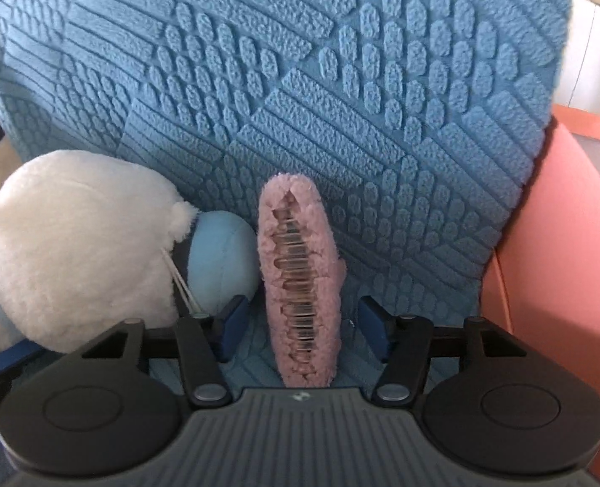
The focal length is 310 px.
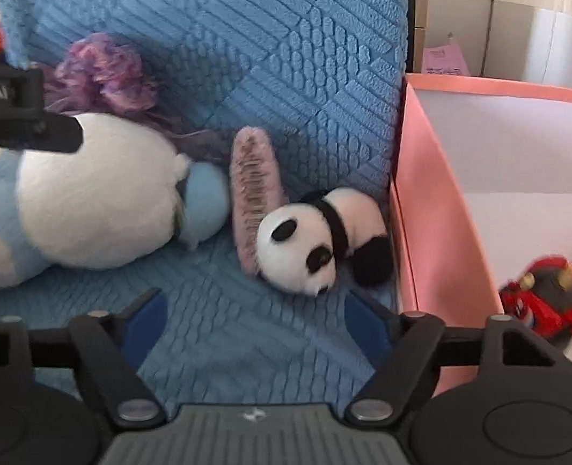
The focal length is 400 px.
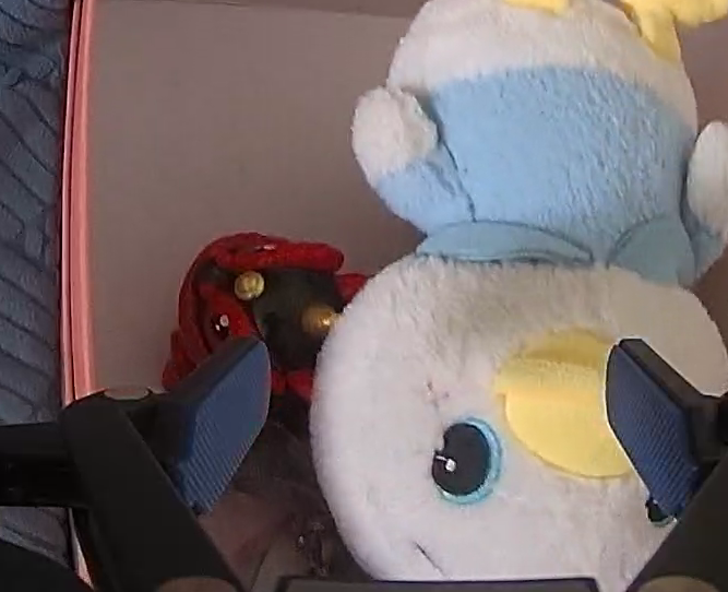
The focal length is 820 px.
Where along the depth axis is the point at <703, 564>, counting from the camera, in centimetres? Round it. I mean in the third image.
7
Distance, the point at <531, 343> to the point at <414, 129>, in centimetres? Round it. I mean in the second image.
21
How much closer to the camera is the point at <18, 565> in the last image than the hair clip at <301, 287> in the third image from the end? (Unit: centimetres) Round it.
5
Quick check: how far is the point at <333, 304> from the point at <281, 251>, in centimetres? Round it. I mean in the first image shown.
3
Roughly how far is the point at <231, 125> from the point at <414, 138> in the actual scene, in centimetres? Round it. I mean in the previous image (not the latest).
15
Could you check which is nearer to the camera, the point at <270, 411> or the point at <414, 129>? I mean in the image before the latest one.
point at <270, 411>
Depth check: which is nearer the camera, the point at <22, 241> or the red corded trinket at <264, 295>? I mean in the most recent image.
red corded trinket at <264, 295>
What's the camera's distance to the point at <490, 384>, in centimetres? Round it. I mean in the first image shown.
5
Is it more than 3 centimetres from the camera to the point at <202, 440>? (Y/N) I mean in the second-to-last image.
Y.
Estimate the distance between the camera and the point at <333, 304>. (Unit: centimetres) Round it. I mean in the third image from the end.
12
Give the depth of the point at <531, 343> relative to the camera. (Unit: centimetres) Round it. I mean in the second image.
8
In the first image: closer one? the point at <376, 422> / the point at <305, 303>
point at <376, 422>
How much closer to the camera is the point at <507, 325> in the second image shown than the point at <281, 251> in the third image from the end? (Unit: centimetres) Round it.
3
